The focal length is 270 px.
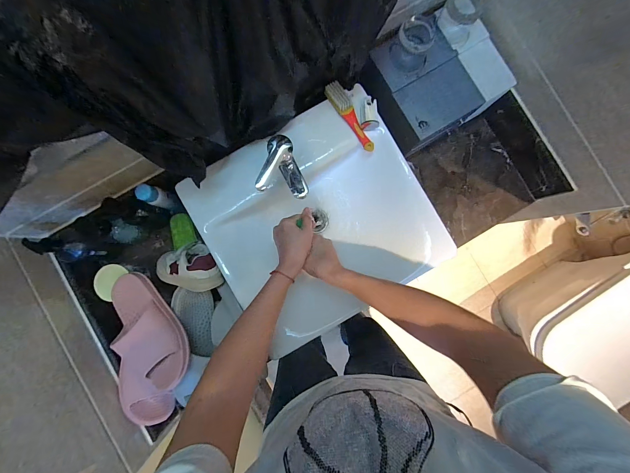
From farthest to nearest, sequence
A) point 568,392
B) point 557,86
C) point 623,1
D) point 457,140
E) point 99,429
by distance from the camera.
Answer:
point 457,140 > point 557,86 > point 99,429 > point 623,1 > point 568,392

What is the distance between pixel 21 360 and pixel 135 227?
30.2 centimetres

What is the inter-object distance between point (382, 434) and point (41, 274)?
0.660m

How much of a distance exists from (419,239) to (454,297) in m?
0.840

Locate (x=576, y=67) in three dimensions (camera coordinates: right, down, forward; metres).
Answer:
(0.473, -0.304, 0.495)

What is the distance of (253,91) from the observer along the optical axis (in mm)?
411

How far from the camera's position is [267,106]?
0.459 meters

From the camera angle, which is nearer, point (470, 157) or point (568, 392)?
point (568, 392)

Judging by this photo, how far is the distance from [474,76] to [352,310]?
1.841 feet

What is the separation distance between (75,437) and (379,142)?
752mm

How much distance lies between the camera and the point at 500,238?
4.231 ft

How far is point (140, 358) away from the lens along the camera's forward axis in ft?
1.736

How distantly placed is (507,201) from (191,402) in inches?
31.01

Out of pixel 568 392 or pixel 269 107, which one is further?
pixel 269 107

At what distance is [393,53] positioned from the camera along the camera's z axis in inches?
22.11

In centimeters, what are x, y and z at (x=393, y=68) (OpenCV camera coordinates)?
(16.1, -34.5, 56.4)

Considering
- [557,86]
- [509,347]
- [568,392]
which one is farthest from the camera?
[557,86]

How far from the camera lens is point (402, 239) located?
61.8 centimetres

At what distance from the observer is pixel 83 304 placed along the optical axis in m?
0.586

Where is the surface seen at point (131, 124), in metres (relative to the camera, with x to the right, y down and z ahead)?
(-0.221, -0.135, 0.330)

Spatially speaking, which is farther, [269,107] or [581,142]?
[581,142]

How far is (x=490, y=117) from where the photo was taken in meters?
0.670

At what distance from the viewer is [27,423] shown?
0.392m
